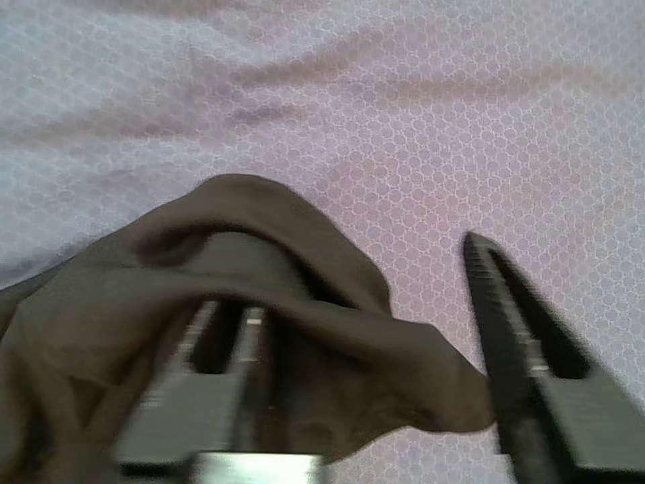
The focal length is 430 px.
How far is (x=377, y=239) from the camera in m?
0.22

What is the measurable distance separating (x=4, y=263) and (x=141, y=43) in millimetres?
123

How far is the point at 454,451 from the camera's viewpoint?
219 millimetres

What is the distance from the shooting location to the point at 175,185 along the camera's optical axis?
21.0 cm

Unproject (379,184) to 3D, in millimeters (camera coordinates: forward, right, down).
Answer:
(223, 29, -30)

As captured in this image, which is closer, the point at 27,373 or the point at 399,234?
the point at 27,373

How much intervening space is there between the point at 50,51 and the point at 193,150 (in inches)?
3.27

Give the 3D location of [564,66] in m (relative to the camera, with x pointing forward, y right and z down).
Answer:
(0.236, 0.135, -0.098)

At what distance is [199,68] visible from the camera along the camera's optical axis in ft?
0.71

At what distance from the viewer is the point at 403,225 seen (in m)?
0.23

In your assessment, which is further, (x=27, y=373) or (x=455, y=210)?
(x=455, y=210)

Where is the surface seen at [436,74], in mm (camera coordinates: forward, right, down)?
(227, 61, -89)

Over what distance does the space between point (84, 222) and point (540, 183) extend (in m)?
0.23

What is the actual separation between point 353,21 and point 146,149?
0.12 metres

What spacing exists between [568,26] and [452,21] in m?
0.07

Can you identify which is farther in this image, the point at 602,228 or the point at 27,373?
the point at 602,228

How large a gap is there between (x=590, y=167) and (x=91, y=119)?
262mm

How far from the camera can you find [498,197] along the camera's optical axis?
0.754ft

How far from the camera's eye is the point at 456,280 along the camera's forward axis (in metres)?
0.23

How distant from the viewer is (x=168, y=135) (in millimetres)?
211

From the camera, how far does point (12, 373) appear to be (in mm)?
139
